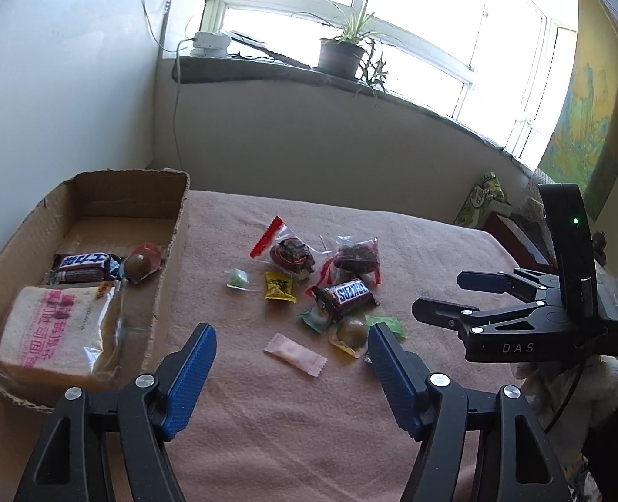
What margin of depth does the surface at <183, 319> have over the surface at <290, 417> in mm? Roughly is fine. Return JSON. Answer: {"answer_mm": 40}
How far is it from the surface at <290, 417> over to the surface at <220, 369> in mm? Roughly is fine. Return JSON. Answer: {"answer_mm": 62}
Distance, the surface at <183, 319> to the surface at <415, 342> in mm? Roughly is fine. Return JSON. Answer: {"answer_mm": 220}
